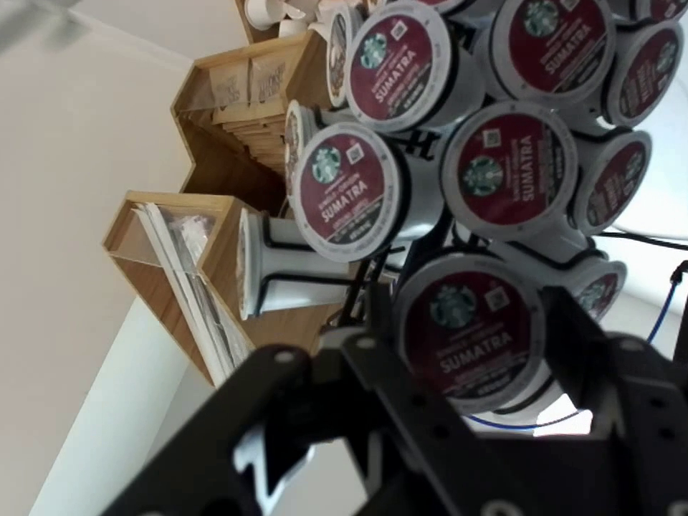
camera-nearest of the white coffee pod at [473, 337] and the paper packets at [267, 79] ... the white coffee pod
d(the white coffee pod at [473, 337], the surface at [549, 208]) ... 52 mm
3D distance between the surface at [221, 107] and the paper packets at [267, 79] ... 69 mm
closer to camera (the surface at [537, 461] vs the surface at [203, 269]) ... the surface at [537, 461]
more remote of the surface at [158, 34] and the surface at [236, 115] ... the surface at [158, 34]
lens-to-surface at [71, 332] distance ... 534 mm
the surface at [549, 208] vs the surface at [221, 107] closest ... the surface at [549, 208]
